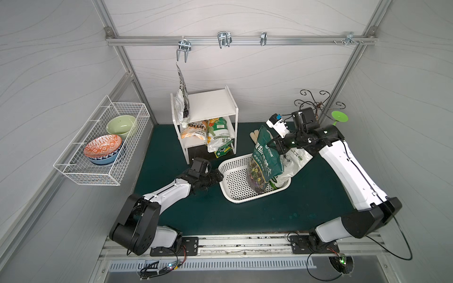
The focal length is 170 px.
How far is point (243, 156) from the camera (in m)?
0.95
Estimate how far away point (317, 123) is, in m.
0.56
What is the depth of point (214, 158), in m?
1.01
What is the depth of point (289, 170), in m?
0.83
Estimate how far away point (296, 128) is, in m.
0.60
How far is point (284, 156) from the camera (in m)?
0.86
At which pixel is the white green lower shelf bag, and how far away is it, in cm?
(218, 135), 89.3 cm
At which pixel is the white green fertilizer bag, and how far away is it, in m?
(292, 160), 0.822 m
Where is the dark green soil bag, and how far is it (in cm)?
(265, 163), 72.8 cm
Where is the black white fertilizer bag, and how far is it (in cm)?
(182, 111), 68.9 cm
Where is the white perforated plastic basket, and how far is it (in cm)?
(232, 175), 97.3 cm
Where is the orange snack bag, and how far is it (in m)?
(199, 129), 0.861 m
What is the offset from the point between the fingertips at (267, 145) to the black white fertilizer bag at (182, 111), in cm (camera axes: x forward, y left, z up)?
-5.2, 35.1, 13.7
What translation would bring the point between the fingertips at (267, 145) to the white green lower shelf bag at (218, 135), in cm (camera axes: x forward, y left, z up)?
15.2, 22.2, 4.3
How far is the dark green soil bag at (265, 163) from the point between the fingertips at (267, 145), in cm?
7.9
